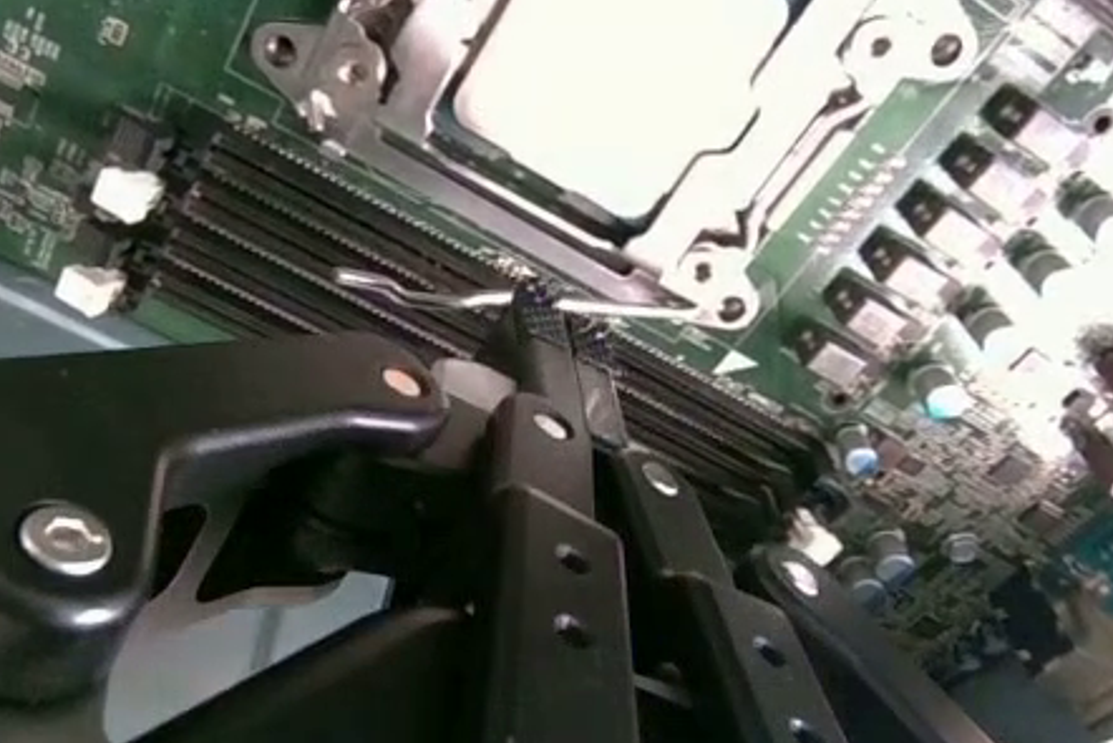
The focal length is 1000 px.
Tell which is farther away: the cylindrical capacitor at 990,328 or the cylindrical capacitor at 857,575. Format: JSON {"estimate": "cylindrical capacitor at 857,575"}
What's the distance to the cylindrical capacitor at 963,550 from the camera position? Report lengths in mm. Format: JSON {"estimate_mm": 221}
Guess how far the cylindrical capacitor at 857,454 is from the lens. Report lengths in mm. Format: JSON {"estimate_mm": 199}
